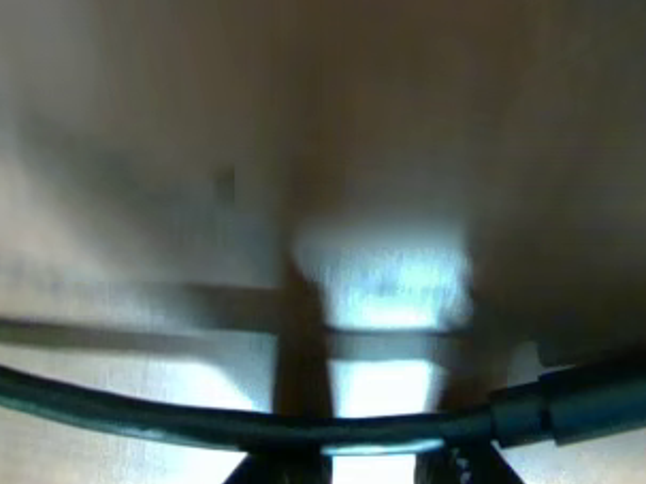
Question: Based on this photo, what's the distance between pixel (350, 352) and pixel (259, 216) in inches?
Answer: 0.9 in.

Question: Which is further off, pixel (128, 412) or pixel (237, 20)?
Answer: Pixel (128, 412).

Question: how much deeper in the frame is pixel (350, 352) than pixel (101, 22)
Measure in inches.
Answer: 0.8 in.

